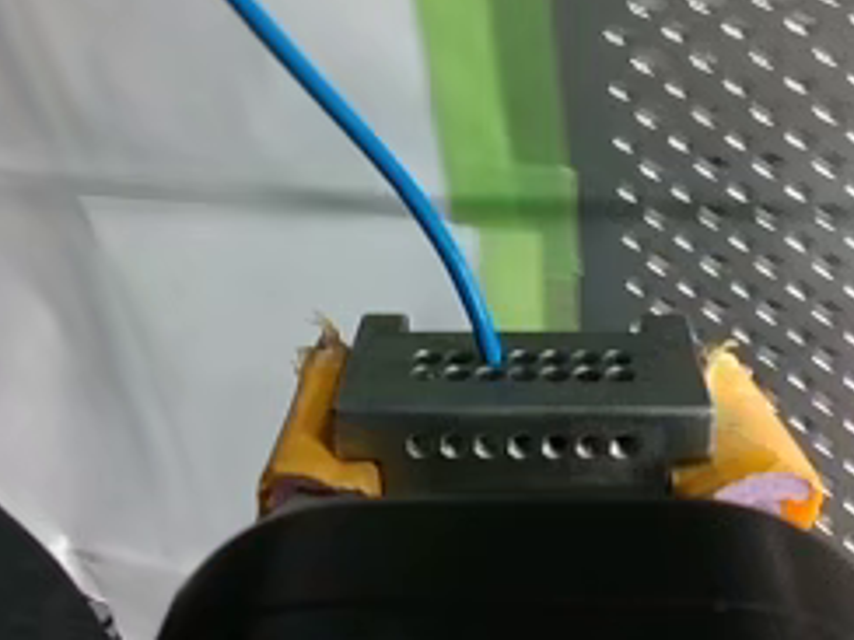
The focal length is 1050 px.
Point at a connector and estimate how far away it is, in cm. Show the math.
Pixel: (523, 407)
Edges: (337, 405), (708, 405)
Apparent span = 708 − 337 = 371 px
Physical span ≈ 4.0 cm
Distance = focal length × physical span / apparent span = 1050 × 4.0 / 371 = 11.3 cm
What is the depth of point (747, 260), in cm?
38.8
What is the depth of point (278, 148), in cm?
42.8
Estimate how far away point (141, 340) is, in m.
0.52
